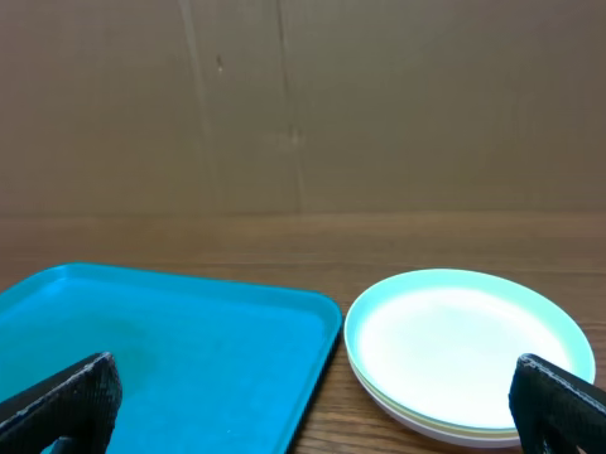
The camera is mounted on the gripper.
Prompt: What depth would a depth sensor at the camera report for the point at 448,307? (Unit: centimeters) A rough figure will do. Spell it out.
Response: Thirty-eight centimetres

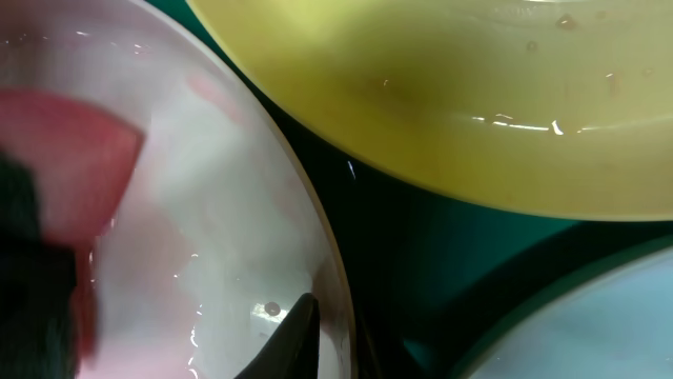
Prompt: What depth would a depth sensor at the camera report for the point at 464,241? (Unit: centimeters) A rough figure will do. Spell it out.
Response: Nine centimetres

